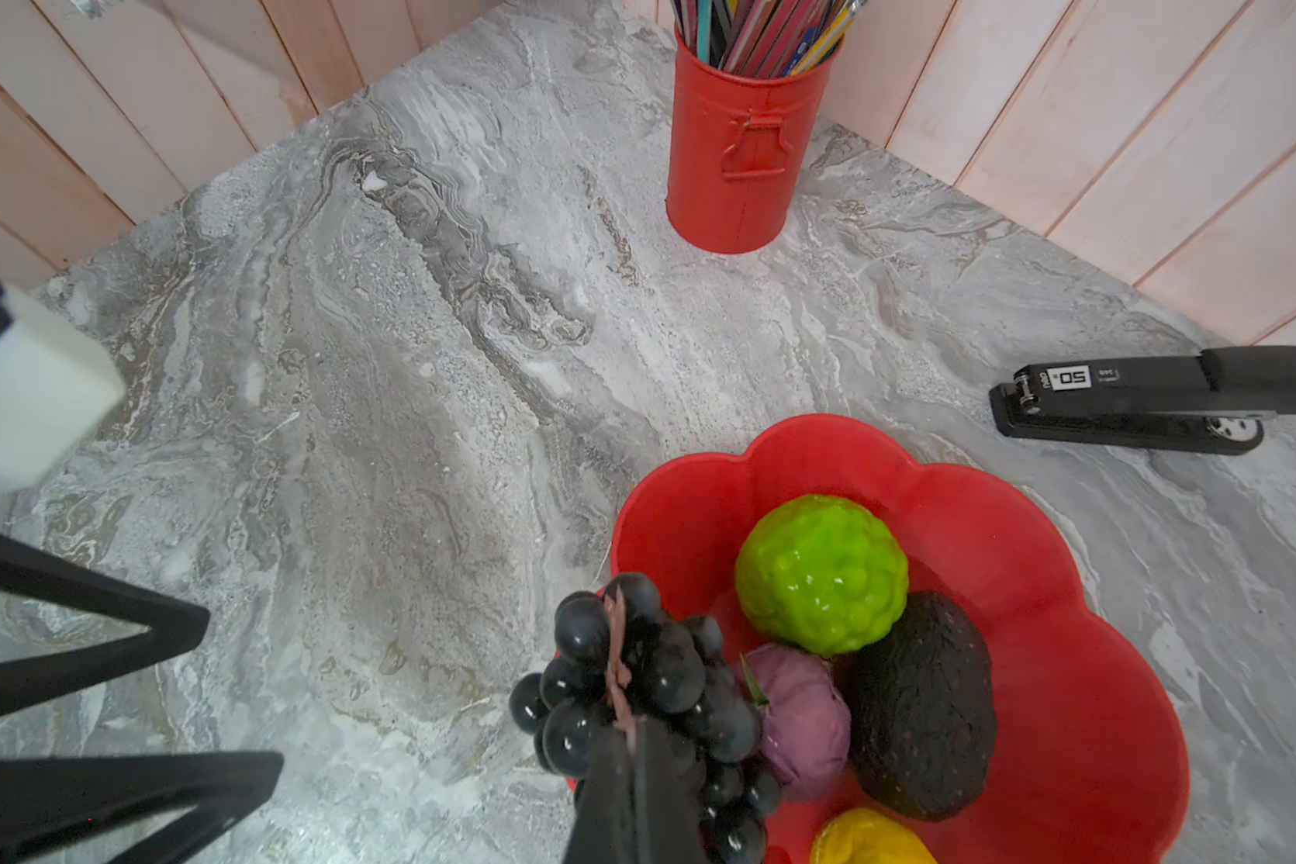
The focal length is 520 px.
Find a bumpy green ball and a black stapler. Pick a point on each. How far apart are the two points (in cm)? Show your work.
Bumpy green ball: at (822, 564), depth ≈ 21.9 cm
Black stapler: at (1163, 402), depth ≈ 28.5 cm
Gap across the image ≈ 22.3 cm
Depth gap = 28.5 − 21.9 = 6.6 cm
Straight-line distance = √(gap across the image² + depth gap²) = √(22.3² + 6.6²) = 23.3 cm
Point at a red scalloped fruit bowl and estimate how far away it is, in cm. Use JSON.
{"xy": [1049, 855], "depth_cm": 21.7}
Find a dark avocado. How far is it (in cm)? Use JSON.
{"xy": [920, 703], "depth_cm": 21.3}
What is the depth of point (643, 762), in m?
0.08
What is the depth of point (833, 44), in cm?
26.7
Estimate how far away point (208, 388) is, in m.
0.34
